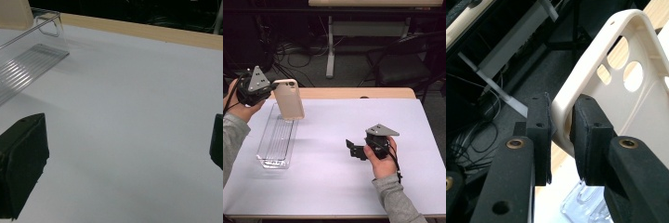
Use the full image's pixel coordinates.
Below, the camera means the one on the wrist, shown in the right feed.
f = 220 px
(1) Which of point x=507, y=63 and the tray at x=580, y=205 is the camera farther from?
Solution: Point x=507, y=63
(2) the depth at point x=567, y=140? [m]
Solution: 0.102 metres
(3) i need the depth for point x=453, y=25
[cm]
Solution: 110.7 centimetres
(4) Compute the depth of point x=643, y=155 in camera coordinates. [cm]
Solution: 6.8 centimetres
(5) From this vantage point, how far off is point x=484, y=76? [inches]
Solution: 60.4 inches
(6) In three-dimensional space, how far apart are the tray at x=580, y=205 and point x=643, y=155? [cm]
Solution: 29.0 centimetres
